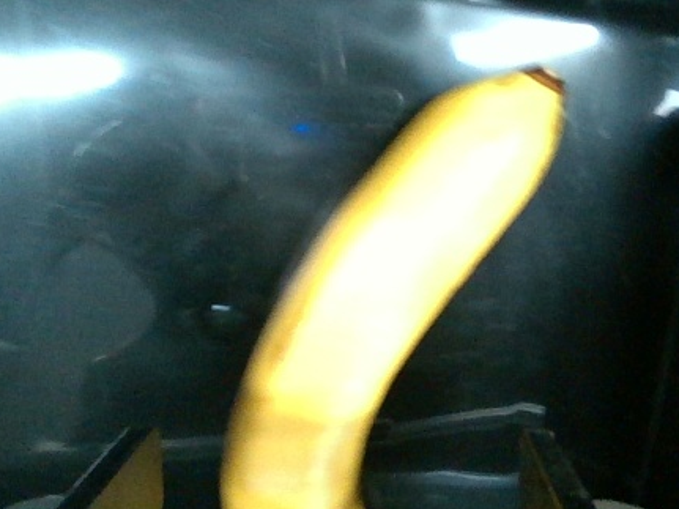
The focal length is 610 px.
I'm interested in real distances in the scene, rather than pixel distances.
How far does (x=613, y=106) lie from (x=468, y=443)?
12.1 cm

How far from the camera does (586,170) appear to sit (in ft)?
0.621

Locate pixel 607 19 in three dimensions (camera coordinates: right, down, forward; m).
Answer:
(0.082, -0.072, 0.178)

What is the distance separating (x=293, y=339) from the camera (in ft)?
0.533

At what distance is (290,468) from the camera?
0.551ft

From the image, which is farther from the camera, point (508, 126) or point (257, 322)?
point (257, 322)

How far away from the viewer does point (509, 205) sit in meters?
0.160

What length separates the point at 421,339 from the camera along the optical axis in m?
0.201

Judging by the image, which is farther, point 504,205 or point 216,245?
point 216,245

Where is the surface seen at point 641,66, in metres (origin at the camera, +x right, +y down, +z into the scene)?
(0.094, -0.058, 0.182)

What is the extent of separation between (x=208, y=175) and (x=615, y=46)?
5.15 inches

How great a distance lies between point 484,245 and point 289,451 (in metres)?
0.076

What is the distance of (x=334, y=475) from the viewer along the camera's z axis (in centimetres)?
17.1

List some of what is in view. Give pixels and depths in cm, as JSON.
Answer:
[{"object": "box floor", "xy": [43, 210], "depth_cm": 18.8}, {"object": "banana", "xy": [389, 304], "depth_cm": 15.9}]

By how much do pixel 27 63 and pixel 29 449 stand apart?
0.395 feet

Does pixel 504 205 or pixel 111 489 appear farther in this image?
pixel 504 205

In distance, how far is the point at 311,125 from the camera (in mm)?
184

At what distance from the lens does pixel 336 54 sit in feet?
0.588
